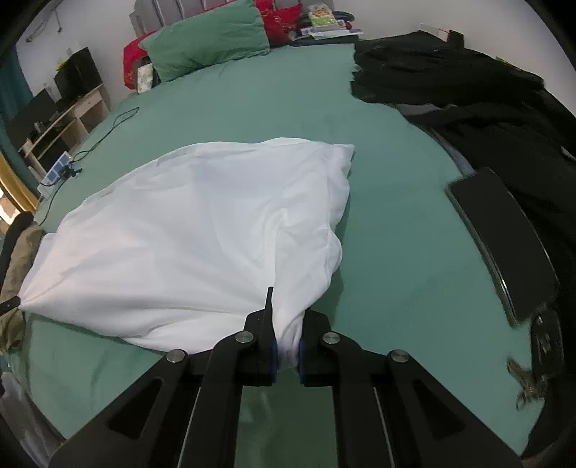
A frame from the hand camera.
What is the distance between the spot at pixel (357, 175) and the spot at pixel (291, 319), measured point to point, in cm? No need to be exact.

18 cm.

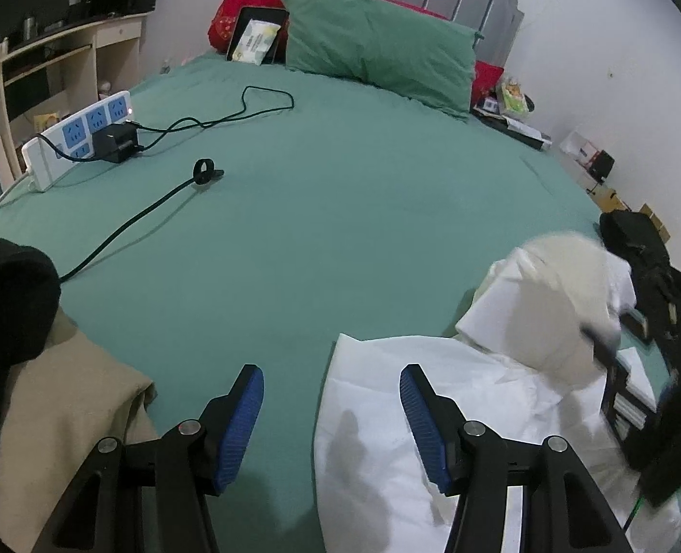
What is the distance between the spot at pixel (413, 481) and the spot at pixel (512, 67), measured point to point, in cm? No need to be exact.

206 cm.

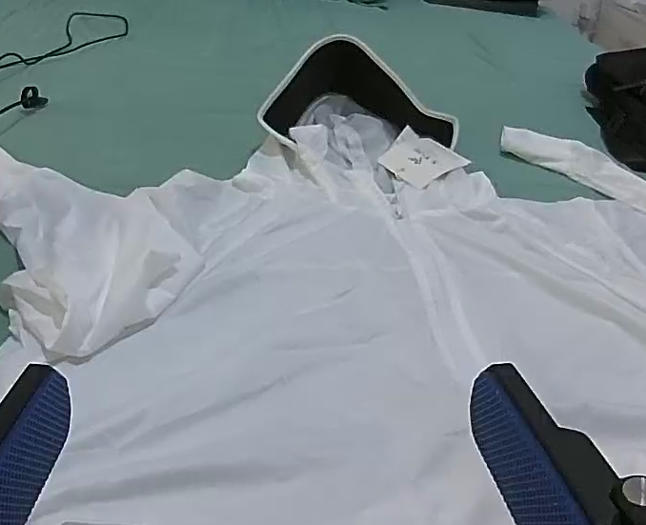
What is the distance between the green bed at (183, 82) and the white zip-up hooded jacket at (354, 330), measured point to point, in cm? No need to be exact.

47 cm.

